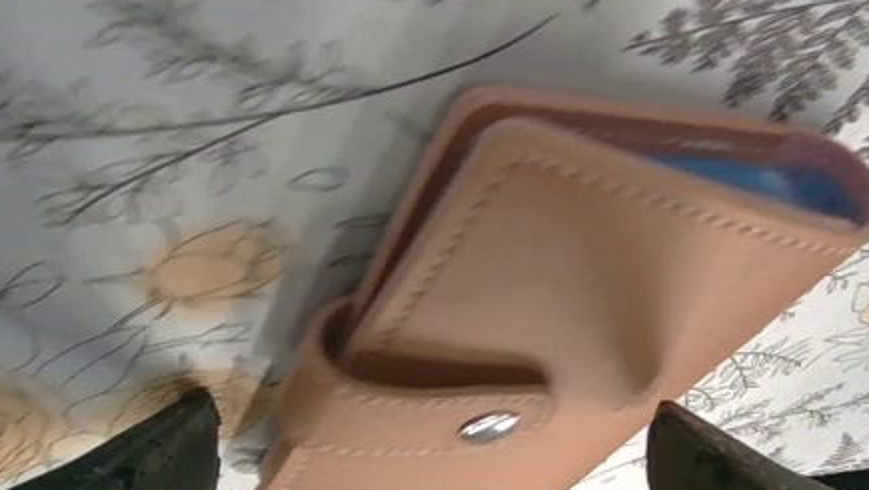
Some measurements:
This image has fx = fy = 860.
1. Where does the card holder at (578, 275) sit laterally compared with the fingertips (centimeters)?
2.2 cm to the right
